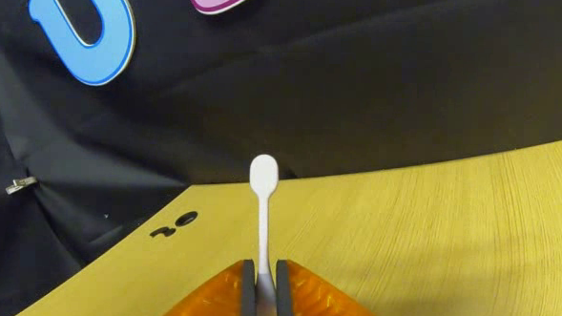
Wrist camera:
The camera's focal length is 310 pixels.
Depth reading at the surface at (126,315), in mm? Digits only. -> 346
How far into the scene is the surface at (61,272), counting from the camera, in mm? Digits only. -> 809
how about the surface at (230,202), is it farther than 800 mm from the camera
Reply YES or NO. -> NO.
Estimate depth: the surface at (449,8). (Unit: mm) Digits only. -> 241
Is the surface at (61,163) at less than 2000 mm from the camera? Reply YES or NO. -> YES.
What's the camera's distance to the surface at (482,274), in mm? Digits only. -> 209
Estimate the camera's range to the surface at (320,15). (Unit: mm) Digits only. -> 298
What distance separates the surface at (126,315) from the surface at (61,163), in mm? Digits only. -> 609
